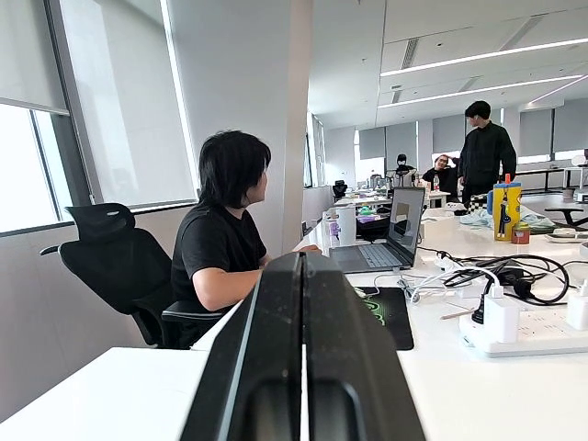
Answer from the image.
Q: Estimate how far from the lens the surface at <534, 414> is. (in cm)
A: 30.6 cm.
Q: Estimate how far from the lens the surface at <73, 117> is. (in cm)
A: 156.8 cm.
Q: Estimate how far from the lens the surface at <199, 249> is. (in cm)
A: 81.9 cm.
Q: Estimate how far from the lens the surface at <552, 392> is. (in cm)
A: 33.3 cm.
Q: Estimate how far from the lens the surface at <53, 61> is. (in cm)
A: 147.2 cm.
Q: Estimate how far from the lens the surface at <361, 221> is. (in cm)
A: 126.9 cm.
